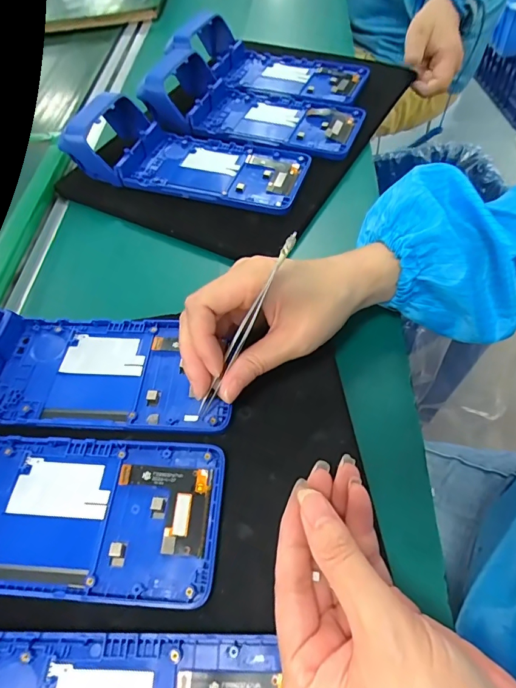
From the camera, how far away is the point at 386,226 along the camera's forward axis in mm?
273

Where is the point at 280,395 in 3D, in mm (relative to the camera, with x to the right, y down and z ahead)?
(14, 33, 264)

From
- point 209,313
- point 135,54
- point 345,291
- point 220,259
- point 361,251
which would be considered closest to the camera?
point 209,313

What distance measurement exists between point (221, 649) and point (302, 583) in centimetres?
5.2

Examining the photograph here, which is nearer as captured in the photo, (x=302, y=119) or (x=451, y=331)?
(x=451, y=331)

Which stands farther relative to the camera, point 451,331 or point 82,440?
point 451,331

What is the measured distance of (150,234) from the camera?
37.1 cm

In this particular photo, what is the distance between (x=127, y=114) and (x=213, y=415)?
33.7 centimetres

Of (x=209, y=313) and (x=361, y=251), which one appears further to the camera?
(x=361, y=251)

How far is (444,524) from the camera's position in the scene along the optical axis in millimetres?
422

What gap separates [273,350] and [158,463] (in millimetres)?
92

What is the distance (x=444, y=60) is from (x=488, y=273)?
0.316 meters

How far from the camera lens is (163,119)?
433 millimetres

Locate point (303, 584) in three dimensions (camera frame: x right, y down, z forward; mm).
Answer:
(19, 102, 175)

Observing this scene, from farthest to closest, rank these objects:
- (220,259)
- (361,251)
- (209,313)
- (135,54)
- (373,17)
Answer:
(373,17)
(135,54)
(220,259)
(361,251)
(209,313)

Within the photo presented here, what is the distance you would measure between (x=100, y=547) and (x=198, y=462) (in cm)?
6.6

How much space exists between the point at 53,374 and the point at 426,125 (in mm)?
1085

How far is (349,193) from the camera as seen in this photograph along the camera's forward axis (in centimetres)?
38.6

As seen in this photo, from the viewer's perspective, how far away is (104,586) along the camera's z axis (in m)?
0.206

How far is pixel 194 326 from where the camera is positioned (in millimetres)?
224

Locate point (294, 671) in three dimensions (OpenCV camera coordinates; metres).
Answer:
(0.014, 0.123, 0.156)

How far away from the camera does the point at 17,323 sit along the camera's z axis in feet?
0.983

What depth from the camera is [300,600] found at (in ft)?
0.561
